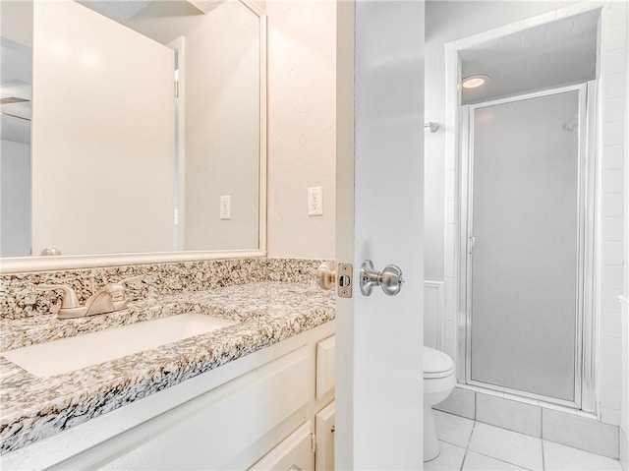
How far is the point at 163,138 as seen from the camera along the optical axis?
114 cm

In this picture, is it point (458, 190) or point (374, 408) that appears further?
point (458, 190)

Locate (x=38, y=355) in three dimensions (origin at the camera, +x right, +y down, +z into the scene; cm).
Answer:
(-54, 24, 65)

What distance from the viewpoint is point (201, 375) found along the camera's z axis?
1.75ft

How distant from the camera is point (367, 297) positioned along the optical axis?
0.61 meters

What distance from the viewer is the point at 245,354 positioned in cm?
61

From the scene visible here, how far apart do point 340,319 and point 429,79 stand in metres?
1.75

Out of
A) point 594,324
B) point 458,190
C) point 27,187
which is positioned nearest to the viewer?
point 27,187

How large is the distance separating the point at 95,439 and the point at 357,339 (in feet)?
1.27

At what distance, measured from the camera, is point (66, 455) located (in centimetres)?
37

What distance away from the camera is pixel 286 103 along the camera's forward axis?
1.44m

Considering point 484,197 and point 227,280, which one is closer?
point 227,280

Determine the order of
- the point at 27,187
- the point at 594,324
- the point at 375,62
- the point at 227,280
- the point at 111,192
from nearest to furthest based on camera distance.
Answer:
the point at 375,62 < the point at 27,187 < the point at 111,192 < the point at 227,280 < the point at 594,324

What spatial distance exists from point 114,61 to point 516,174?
205 cm

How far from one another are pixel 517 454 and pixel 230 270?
1.52 m

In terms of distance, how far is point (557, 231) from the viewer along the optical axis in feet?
6.05

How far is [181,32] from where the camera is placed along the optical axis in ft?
3.91

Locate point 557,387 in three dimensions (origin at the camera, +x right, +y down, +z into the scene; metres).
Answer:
(1.32, 0.82, 1.78)

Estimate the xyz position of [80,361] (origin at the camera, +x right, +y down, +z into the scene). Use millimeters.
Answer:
(-475, 255, 667)

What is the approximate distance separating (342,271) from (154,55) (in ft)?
3.43

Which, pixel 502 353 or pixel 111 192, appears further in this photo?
pixel 502 353

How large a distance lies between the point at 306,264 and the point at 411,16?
0.90 meters

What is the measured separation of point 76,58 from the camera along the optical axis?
0.91 metres
